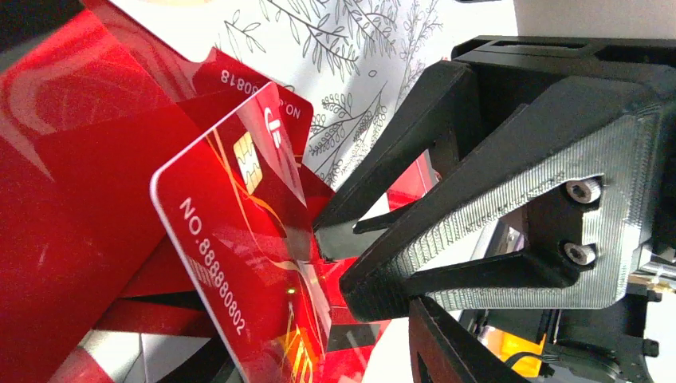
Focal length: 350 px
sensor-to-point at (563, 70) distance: 3.4 inches
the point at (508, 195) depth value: 3.1 inches
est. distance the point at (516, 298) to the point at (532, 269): 0.5 inches
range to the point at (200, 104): 2.9 inches
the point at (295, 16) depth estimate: 3.6 inches
